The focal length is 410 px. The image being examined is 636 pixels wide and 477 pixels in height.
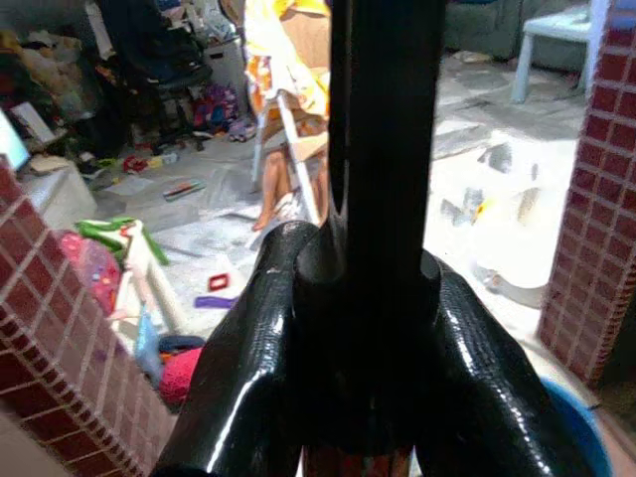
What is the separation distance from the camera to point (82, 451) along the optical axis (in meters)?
0.485

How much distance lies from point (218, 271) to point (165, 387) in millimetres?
519

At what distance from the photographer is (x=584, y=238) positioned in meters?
0.749

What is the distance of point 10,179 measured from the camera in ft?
1.530

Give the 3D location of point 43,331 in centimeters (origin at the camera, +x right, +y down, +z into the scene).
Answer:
(-30.1, 10.2, 43.3)

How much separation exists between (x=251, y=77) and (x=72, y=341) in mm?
1177

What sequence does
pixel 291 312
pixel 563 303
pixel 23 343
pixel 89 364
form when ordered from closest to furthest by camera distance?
pixel 291 312, pixel 23 343, pixel 89 364, pixel 563 303

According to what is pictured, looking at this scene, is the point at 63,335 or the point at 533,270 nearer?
the point at 63,335

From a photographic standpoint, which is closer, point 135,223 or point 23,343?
point 23,343

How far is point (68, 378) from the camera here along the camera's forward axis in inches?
17.78

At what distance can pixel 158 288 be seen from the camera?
1093 millimetres

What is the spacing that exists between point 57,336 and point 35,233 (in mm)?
128

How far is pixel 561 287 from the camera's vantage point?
0.850 metres

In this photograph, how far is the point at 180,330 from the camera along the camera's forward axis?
3.828 ft

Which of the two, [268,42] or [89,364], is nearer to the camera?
[89,364]

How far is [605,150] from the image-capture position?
25.48 inches

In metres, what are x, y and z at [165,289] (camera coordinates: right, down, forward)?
(-0.433, 0.145, 1.116)

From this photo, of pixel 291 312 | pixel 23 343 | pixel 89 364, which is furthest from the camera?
pixel 89 364

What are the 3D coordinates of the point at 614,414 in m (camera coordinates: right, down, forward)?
(0.601, 0.364, 0.823)

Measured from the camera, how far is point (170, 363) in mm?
1048

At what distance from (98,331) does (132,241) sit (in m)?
0.457

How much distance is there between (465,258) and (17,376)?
1152 millimetres
